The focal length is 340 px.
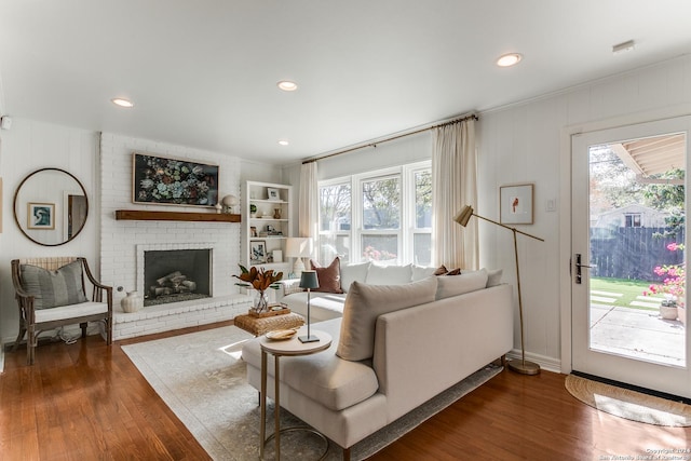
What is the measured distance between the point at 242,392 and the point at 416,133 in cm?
332

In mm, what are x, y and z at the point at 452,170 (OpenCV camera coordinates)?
(1154, -649, 3656)

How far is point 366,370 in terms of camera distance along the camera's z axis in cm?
188

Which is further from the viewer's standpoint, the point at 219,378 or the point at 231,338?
the point at 231,338

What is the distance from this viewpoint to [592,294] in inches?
113

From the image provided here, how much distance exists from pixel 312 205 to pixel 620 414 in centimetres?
439

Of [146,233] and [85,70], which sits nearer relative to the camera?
[85,70]

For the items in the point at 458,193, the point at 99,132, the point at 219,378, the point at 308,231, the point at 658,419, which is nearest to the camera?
the point at 658,419

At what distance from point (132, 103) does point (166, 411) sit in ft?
9.03

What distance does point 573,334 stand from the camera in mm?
2959

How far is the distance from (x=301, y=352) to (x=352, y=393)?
345mm

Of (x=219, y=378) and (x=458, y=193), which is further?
(x=458, y=193)

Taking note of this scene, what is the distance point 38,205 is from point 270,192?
3.06 m

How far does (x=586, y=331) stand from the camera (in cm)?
289

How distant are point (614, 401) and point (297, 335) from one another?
2.40 m

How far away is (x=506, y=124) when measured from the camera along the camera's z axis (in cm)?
338

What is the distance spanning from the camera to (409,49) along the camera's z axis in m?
2.33

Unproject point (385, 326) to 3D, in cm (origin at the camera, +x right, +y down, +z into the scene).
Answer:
(22, 53, 189)

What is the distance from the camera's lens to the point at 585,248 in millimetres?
2900

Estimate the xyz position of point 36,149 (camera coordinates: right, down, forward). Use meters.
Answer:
(-3.54, -0.93, 3.90)

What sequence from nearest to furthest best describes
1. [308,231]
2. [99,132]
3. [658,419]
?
[658,419] → [99,132] → [308,231]

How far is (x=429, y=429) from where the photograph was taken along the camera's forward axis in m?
2.16

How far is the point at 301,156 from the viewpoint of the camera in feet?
18.3
